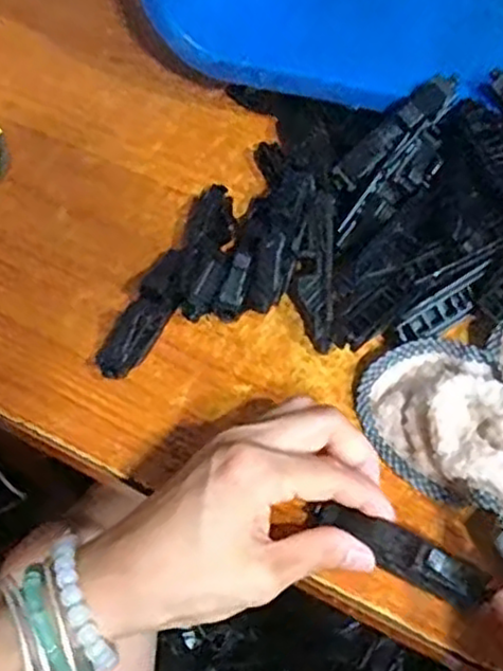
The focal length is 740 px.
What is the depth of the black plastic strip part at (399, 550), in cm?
31.5
